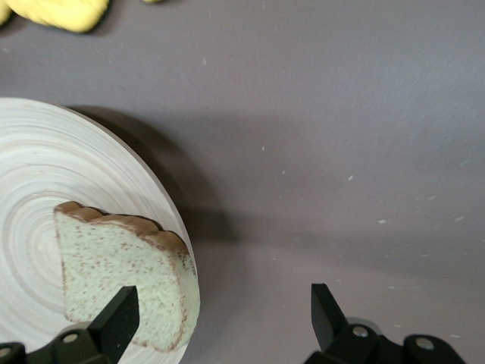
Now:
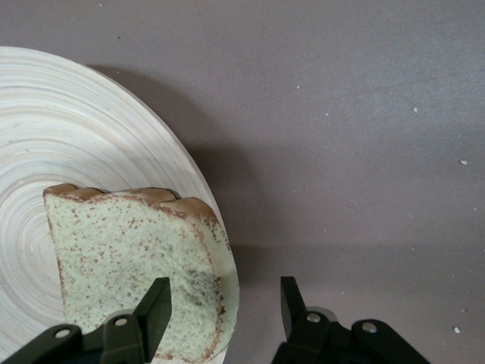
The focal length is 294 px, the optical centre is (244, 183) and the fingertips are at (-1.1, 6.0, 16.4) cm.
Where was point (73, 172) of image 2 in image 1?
[79, 194]
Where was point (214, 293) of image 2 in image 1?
[180, 306]
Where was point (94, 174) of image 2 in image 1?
[95, 197]
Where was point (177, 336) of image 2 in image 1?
[151, 331]
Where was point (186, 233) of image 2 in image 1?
[163, 261]
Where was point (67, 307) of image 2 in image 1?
[67, 298]
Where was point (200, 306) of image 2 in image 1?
[169, 313]
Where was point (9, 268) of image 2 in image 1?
[20, 260]
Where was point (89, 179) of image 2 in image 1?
[91, 200]
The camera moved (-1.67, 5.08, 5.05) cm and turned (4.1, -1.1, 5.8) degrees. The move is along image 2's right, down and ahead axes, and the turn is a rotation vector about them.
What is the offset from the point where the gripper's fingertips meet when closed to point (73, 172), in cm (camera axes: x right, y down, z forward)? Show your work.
Same point in image 1: (79, 194)
Lens distortion: small
Corrected for the turn = (79, 194) rotated by (-4.1, 1.1, -5.8) degrees = (88, 231)
Shift in y = 231 − 172 = 59 px
Pixels from centre = 231 − 183 = 48 px
Depth = (focal length × move down − pixels from centre × move ahead) / shift = (294 × 5.08 − 48 × 5.05) / 59 = (1493.52 − 242.4) / 59 = 1251.12 / 59 = 21.2 cm
Right of the camera = (x − centre x) × depth / focal length = (73 − 244) × 21.2 / 294 = -12.3 cm
Down from the camera = (y − centre y) × depth / focal length = (172 − 183) × 21.2 / 294 = -0.8 cm
Offset = (right, down, depth) − fingertips = (-12.3, -0.8, 21.2) − (-1.1, 6.0, 16.4) = (-11.2, -6.8, 4.8) cm
If I closed now, would that point be between the fingertips? no
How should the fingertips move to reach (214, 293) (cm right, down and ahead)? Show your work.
Same point in image 1: (180, 306)
Lens distortion: small
Corrected for the turn = (180, 306) rotated by (-4.1, 1.1, -5.8) degrees = (198, 337)
Shift in y = 337 − 293 = 44 px
Pixels from centre = 337 − 183 = 154 px
Depth = (focal length × move down − pixels from centre × move ahead) / shift = (294 × 5.08 − 154 × 5.05) / 44 = (1493.52 − 777.7) / 44 = 715.82 / 44 = 16.3 cm
Right of the camera = (x − centre x) × depth / focal length = (214 − 244) × 16.3 / 294 = -1.7 cm
Down from the camera = (y − centre y) × depth / focal length = (293 − 183) × 16.3 / 294 = 6.1 cm
Offset = (right, down, depth) − fingertips = (-1.7, 6.1, 16.3) − (-1.1, 6.0, 16.4) = (-0.6, 0.1, -0.1) cm
If I closed now, would that point be between the fingertips? yes
